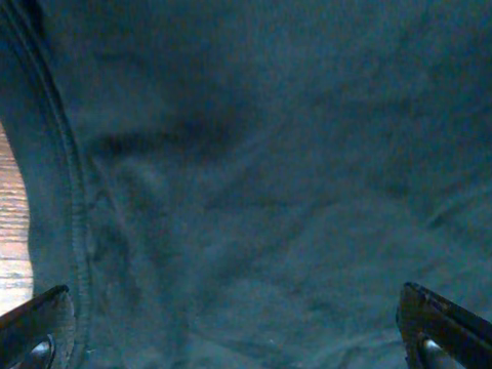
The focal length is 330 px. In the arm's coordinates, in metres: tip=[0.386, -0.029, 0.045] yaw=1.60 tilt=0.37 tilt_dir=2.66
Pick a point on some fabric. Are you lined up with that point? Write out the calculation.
Fabric: at (289, 155)
Where the gripper would land: (213, 243)
Error right in the image ≈ 0.034 m
Error up in the image ≈ 0.040 m
Image right, in the arm's axes = (cos(yaw), sin(yaw)) = (cos(1.60), sin(1.60)) = (-0.029, 1.000)
Image up, in the arm's axes = (-sin(yaw), cos(yaw)) = (-1.000, -0.029)
Move = error right × image right + error up × image up = 0.034 × (-0.029, 1.000) + 0.040 × (-1.000, -0.029) = (-0.041, 0.033) m
Target = tip + move = (0.386, -0.029) + (-0.041, 0.033) = (0.345, 0.004) m
Distance to move = √((-0.041)² + 0.033²) = 0.053 m
Lined up (within 0.02 m)? 0.053 ≥ 0.02, so no
